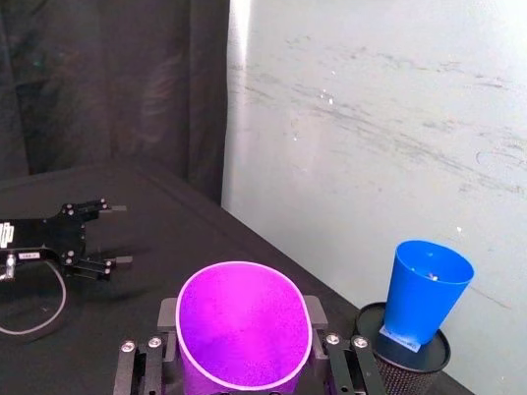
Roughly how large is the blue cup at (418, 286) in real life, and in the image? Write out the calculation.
True size ~ 9.8 cm
Endpoints: (387, 333), (445, 247)
Apparent size = sqrt((445 - 387)**2 + (333 - 247)**2) = 104 px
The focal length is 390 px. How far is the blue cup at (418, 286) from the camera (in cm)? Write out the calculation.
Distance from the camera = focal length * true size / apparent size = 390 * 9.8 / 104 = 36.8 cm
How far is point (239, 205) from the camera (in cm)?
120.6
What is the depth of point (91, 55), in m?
0.812
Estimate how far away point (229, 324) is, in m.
0.171
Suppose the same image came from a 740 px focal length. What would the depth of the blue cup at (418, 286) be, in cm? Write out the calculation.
Distance from the camera = focal length * true size / apparent size = 740 * 9.8 / 104 = 69.7 cm
